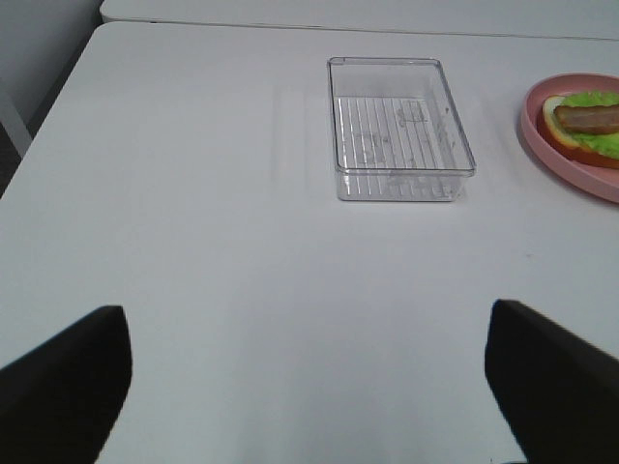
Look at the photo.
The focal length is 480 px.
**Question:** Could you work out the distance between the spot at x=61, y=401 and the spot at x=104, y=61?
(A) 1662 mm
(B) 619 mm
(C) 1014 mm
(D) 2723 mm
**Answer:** (B) 619 mm

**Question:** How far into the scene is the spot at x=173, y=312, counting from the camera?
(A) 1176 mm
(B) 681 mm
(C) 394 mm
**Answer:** (C) 394 mm

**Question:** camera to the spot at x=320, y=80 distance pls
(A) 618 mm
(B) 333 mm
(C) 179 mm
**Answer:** (A) 618 mm

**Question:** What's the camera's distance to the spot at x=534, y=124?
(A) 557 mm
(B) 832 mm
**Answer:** (A) 557 mm

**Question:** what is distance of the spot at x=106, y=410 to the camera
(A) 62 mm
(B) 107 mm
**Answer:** (B) 107 mm

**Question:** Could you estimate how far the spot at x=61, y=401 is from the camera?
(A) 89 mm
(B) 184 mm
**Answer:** (A) 89 mm

